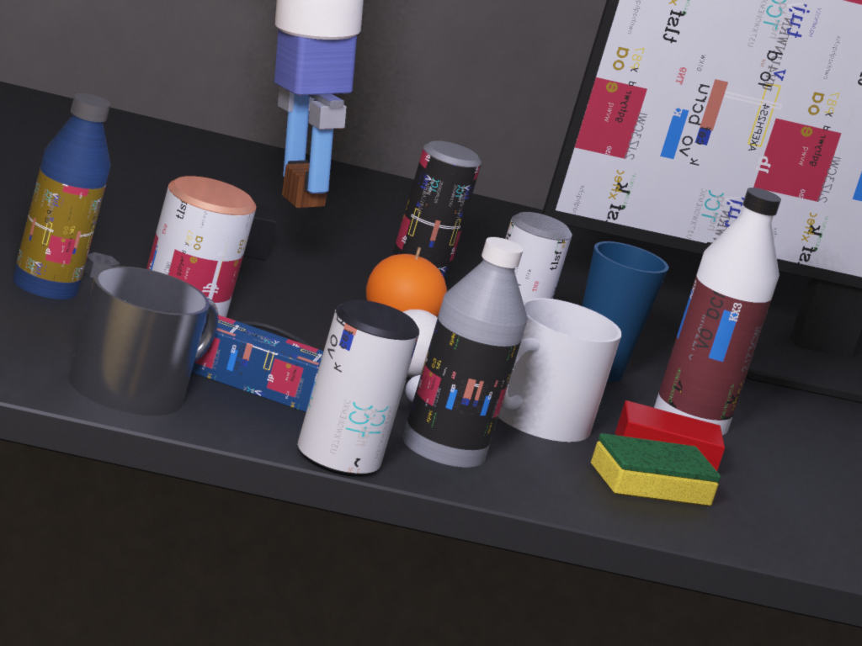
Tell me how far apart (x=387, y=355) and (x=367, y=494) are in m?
0.113

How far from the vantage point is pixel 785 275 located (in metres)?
3.411

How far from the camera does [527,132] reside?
3362 mm

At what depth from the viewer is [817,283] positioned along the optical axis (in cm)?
315.3

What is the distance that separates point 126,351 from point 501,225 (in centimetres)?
78.6

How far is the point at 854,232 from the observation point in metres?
3.128

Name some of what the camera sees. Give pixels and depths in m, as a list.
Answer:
- bottle (724, 316): 2.875 m
- cube (298, 187): 2.903 m

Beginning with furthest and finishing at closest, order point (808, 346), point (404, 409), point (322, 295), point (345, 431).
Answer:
point (808, 346), point (322, 295), point (404, 409), point (345, 431)

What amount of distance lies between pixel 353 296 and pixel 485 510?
42.3cm

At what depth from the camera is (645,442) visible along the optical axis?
2775 millimetres

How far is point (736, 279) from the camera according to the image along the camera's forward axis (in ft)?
9.397

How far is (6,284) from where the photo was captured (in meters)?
2.790

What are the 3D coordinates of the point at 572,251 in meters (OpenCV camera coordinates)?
(0.136, -0.068, 3.291)

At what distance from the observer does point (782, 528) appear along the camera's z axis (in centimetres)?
275.8

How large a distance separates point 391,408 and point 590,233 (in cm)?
79.9

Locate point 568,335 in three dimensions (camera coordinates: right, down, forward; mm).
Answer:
(115, 10, 2858)

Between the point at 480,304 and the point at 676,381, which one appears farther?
the point at 676,381

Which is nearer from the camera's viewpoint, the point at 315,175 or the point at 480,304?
the point at 480,304
